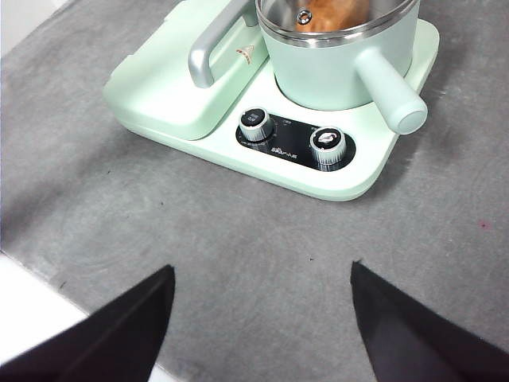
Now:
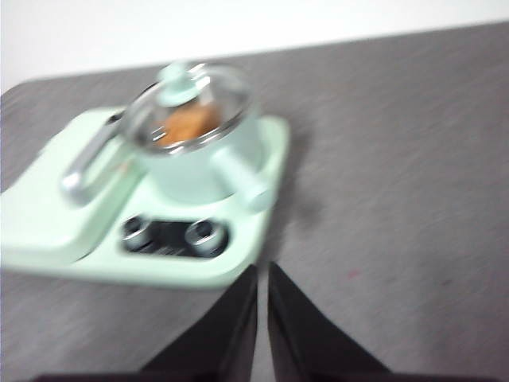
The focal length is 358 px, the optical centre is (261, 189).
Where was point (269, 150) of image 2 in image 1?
[419, 57]
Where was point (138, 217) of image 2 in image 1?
[258, 110]
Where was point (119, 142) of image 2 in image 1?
[251, 21]
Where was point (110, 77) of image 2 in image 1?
out of view
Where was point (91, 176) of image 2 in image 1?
[216, 54]
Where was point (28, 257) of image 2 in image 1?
[153, 126]
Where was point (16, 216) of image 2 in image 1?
[145, 83]
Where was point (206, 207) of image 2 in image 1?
[330, 113]
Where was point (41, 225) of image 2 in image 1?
[168, 98]
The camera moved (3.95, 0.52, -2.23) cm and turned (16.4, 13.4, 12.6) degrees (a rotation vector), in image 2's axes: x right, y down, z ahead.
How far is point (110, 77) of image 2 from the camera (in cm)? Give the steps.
In image 1: out of view, so can't triangulate
Depth ≈ 85.8 cm
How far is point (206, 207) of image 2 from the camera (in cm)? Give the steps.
In image 1: (330, 113)
Lens distortion: small
Without the rotation = (330, 113) rotated by (-16.4, -13.4, -12.6) degrees = (239, 213)
Parallax in x = 239 - 206 = 33 px
Pixels from centre = 239 - 261 = -22 px
Depth = (focal length * move right - pixels from centre * move ahead) / parallax = (358 * 3.95 - (-22) * (-2.23)) / 33 = (1414.1 - 49.06) / 33 = 1365.04 / 33 = 41.4 cm
